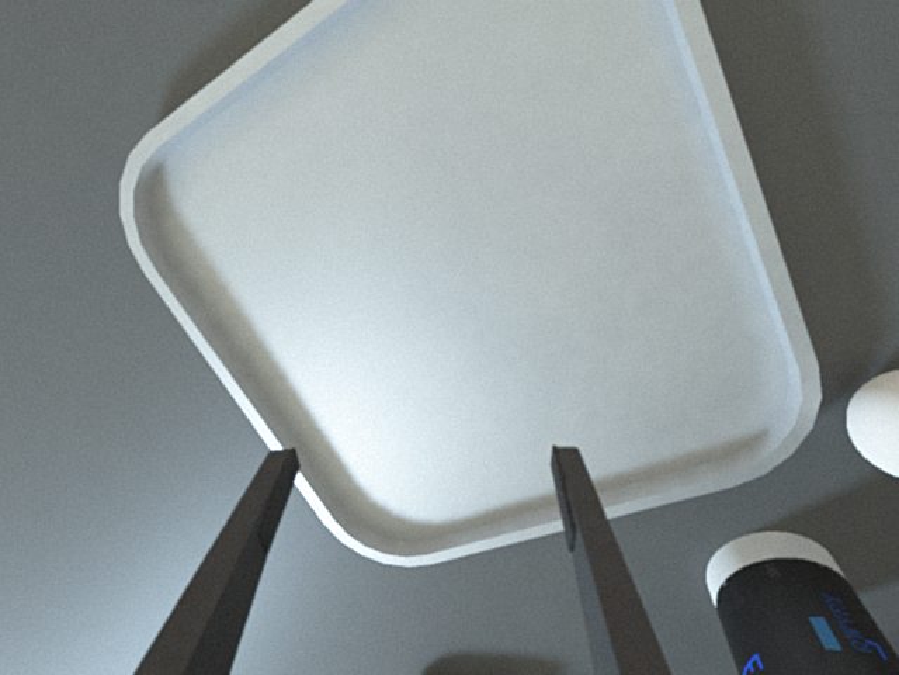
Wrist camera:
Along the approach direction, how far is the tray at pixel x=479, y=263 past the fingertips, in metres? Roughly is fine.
About 0.09 m, forward only.
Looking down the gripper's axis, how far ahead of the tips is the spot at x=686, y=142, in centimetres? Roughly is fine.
Approximately 8 cm.
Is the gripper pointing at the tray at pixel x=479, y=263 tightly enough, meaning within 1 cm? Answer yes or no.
No
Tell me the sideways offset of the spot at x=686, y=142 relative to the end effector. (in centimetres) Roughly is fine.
Close to 9 cm to the right.
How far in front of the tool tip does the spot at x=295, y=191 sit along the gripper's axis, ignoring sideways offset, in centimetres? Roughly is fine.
11 cm more.
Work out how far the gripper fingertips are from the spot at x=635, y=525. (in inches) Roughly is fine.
Close to 6 in.
